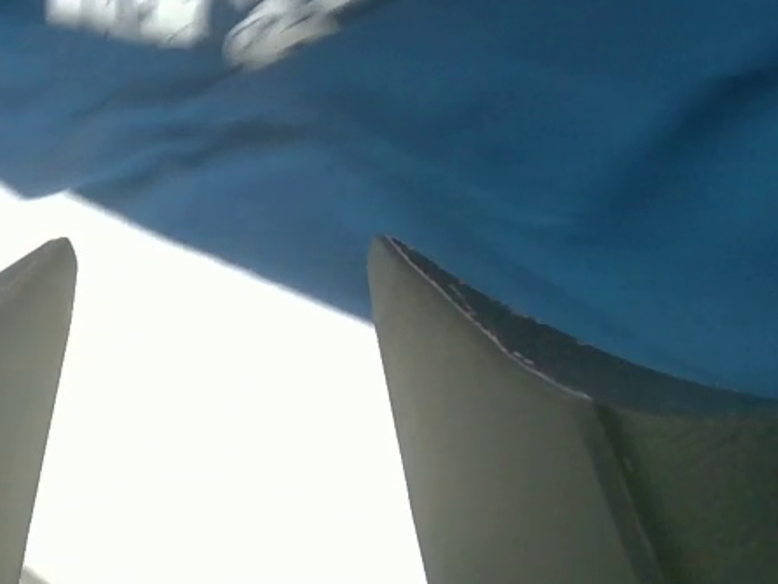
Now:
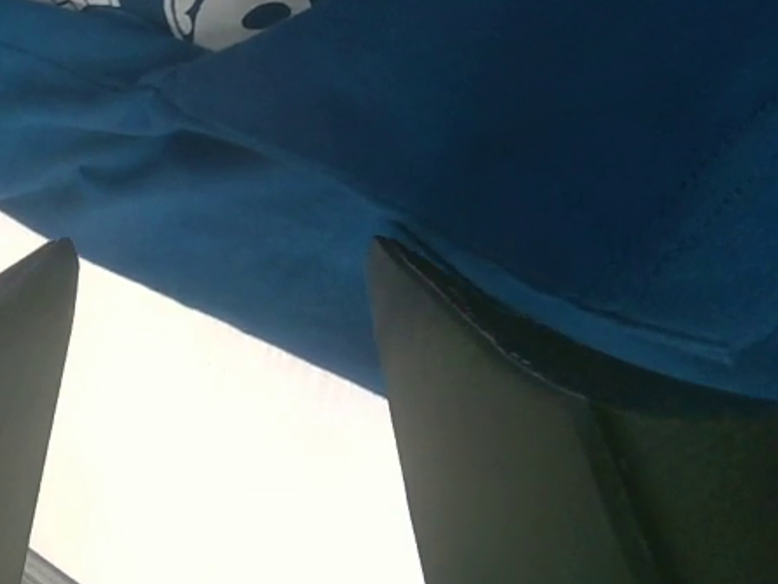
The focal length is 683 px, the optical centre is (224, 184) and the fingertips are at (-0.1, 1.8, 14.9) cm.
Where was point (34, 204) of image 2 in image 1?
[113, 185]
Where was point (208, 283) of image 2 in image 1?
[250, 243]
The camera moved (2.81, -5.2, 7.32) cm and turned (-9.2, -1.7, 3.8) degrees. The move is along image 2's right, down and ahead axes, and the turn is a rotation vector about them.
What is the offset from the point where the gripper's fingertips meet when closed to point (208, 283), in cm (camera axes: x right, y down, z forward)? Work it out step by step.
In image 1: (250, 243)
Lens distortion: small
Without the rotation = (250, 243) rotated by (9.2, 1.7, -3.8) degrees = (271, 131)
Disparity in y = 131 - 283 = -152 px
Pixels from centre = 131 - 184 = -53 px
Depth = (focal length * move down - pixels from centre * move ahead) / disparity = (683 * (-5.2) - (-53) * 7.32) / (-152) = (-3551.6 - (-387.96)) / (-152) = -3163.64 / (-152) = 20.8 cm
Right of the camera = (x - centre x) * depth / focal length = (208 - 224) * 20.8 / 683 = -0.5 cm
Down from the camera = (y - centre y) * depth / focal length = (283 - 184) * 20.8 / 683 = 3.0 cm
From the fingertips = (right, down, depth) - fingertips = (-0.5, 3.0, 20.8) - (-0.1, 1.8, 14.9) = (-0.4, 1.2, 5.9) cm
Would closing now pinch that exact spot? no
